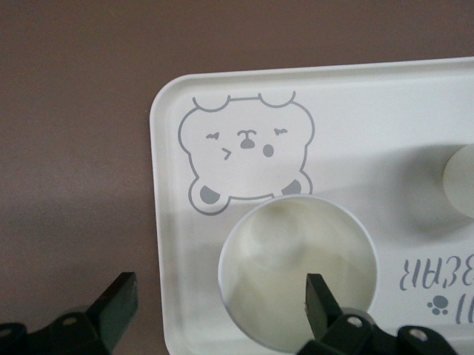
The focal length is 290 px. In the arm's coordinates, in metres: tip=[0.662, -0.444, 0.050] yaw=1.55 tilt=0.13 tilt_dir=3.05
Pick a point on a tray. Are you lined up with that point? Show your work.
Tray: at (363, 137)
Spot straight below the gripper: (221, 289)
Gap right in the image ≈ 0.108 m
Gap up in the image ≈ 0.095 m
Image right, in the arm's axes = (cos(yaw), sin(yaw)) = (cos(1.55), sin(1.55)) = (0.021, 1.000)
Image up, in the arm's axes = (-sin(yaw), cos(yaw)) = (-1.000, 0.021)
Move = gap right × image right + gap up × image up = 0.108 × (0.021, 1.000) + 0.095 × (-1.000, 0.021) = (-0.093, 0.110) m
Target = tip + move = (0.662, -0.444) + (-0.093, 0.110) = (0.569, -0.334) m
Distance to move = √((-0.093)² + 0.110²) = 0.144 m
Lined up (within 0.02 m)? 0.144 ≥ 0.02, so no
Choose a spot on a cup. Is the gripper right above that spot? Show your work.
Cup: at (458, 177)
Spot straight below the gripper: (221, 289)
Gap right in the image ≈ 0.170 m
Gap up in the image ≈ 0.063 m
Image right, in the arm's axes = (cos(yaw), sin(yaw)) = (cos(1.55), sin(1.55)) = (0.021, 1.000)
Image up, in the arm's axes = (-sin(yaw), cos(yaw)) = (-1.000, 0.021)
Move = gap right × image right + gap up × image up = 0.170 × (0.021, 1.000) + 0.063 × (-1.000, 0.021) = (-0.059, 0.171) m
Target = tip + move = (0.662, -0.444) + (-0.059, 0.171) = (0.603, -0.273) m
Distance to move = √((-0.059)² + 0.171²) = 0.181 m
Lined up (within 0.02 m)? 0.181 ≥ 0.02, so no
